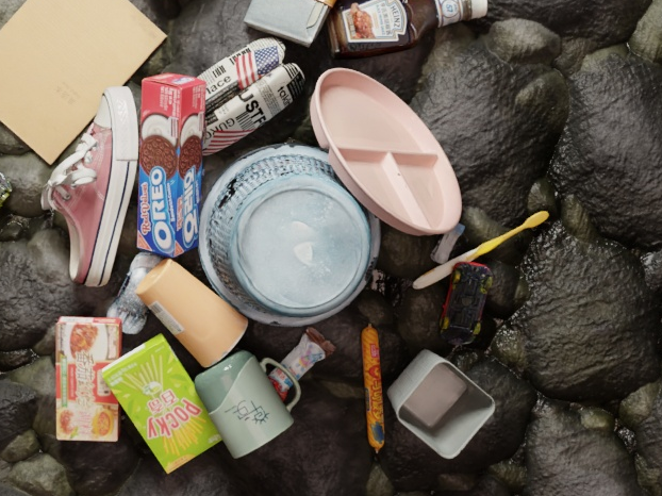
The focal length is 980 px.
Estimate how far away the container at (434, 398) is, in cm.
117.6
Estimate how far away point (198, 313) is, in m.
1.118
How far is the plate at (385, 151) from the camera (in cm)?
111.4
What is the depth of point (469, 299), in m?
1.196
